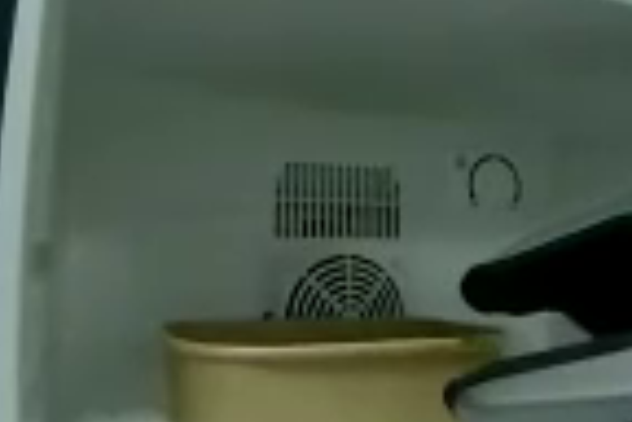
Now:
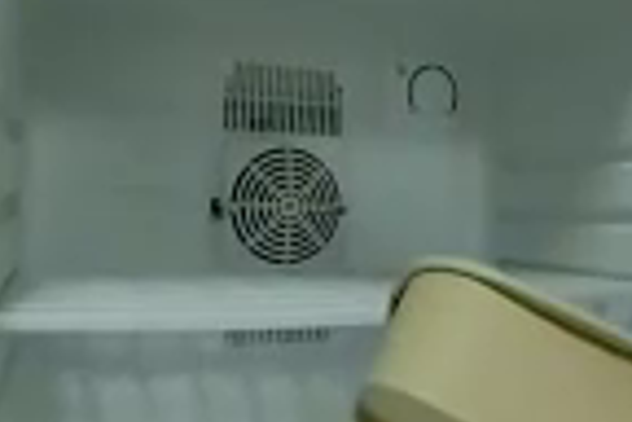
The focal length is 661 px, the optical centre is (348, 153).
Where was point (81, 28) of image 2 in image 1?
[118, 127]
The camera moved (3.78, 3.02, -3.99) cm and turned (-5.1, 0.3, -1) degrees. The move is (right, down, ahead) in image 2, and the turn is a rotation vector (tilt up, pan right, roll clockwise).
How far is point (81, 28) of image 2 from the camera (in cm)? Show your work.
Match in image 1: (118, 127)
Lens distortion: too large to triangulate
Depth by eye ~ 40.2 cm
